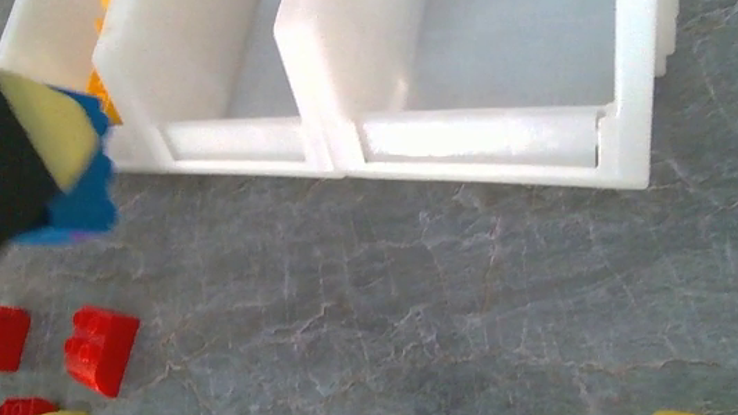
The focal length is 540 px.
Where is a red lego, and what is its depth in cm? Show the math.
Location: (100, 346)
Edges: (86, 385), (109, 311)
Span in the image = sqrt((109 - 86)^2 + (385 - 311)^2) = 77 px
Actual span: about 4.4 cm
Distance from the camera = focal length * actual span / span in the image = 540 * 4.4 / 77 = 30.9 cm
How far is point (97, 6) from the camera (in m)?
0.38
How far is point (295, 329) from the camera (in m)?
0.26
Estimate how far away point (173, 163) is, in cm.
28.9
